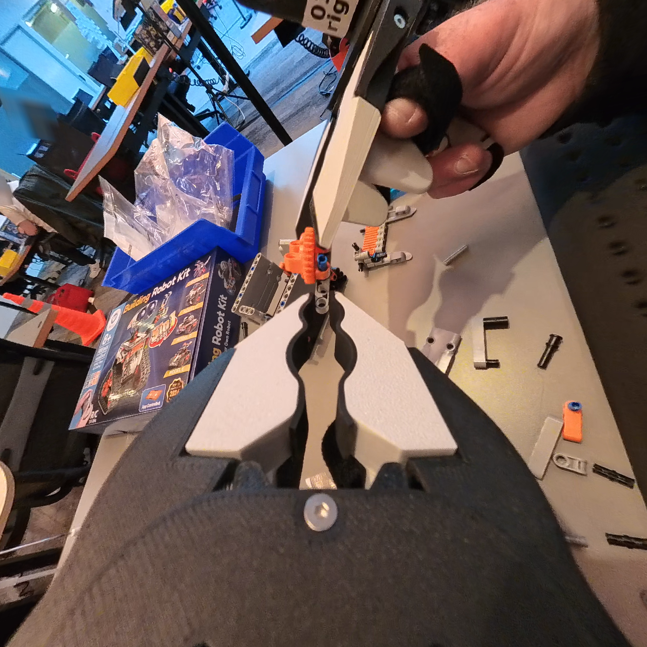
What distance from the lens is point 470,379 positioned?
20.8 centimetres

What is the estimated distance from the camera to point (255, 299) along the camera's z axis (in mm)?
299

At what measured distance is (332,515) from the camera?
50 mm

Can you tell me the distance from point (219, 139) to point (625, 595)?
63.6 centimetres

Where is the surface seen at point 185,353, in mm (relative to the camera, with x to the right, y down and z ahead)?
(-165, 36, 325)

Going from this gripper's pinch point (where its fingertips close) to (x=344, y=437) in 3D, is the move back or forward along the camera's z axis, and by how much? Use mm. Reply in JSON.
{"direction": "back", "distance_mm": 77}

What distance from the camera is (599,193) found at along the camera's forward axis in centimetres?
19.0

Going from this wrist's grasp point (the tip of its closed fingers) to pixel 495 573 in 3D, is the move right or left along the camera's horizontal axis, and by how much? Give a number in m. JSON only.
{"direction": "right", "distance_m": 0.027}

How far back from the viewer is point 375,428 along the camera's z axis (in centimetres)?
6.8

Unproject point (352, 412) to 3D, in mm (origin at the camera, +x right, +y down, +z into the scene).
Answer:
(8, 24, 72)

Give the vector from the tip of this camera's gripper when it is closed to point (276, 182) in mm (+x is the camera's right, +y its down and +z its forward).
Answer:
(-82, -232, 326)

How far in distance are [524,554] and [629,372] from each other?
0.176 metres

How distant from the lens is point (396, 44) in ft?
0.382

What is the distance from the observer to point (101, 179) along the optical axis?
382mm

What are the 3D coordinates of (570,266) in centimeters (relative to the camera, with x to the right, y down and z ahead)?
(17.5, -4.0, 19.2)

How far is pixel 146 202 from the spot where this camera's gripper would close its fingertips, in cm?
46.2

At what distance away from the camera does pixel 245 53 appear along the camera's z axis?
11.262 ft

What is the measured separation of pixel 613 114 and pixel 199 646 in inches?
11.80

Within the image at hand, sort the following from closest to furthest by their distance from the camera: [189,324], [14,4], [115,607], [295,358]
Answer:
1. [115,607]
2. [295,358]
3. [189,324]
4. [14,4]

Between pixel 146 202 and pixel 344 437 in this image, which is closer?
pixel 344 437

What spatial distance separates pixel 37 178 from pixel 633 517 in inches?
159.00

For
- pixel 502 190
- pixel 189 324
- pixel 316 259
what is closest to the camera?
pixel 316 259

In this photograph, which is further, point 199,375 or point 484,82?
point 484,82

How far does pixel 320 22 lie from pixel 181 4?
1311 millimetres

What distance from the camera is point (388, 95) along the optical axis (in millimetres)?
128

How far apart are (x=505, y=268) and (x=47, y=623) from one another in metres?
0.279

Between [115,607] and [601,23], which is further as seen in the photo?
[601,23]
